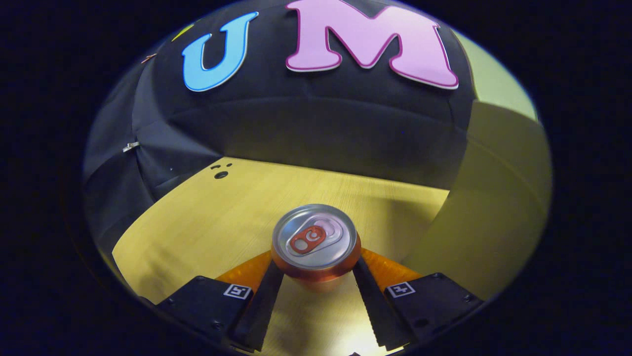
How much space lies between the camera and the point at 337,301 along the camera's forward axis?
6.76 inches

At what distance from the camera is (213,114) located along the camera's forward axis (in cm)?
39.3

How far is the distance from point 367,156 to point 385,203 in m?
0.15

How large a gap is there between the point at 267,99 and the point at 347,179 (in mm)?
340

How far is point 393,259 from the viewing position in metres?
0.23

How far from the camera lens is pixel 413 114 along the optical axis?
26.1 centimetres

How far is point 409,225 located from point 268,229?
311 millimetres

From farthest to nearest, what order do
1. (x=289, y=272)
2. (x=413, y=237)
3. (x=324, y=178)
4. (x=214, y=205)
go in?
(x=324, y=178)
(x=214, y=205)
(x=413, y=237)
(x=289, y=272)

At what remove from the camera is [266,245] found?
272 mm

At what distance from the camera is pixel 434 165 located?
0.34 m

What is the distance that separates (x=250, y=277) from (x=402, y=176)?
1.524 ft

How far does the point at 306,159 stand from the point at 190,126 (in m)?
0.51

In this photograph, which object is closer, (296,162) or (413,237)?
(413,237)

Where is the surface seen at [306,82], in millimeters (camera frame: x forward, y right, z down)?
(275, -20, -243)

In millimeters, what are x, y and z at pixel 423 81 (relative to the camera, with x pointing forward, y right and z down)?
(190, 210, -225)

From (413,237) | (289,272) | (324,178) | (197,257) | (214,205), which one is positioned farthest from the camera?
(324,178)

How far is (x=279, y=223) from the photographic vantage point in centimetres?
10.4

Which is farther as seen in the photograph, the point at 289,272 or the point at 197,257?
the point at 197,257

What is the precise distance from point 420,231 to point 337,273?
0.993ft

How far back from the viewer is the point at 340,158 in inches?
17.47

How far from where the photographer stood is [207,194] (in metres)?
0.41

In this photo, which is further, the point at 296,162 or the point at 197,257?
the point at 296,162

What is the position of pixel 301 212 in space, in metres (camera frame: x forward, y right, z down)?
(0.109, -0.010, 0.023)
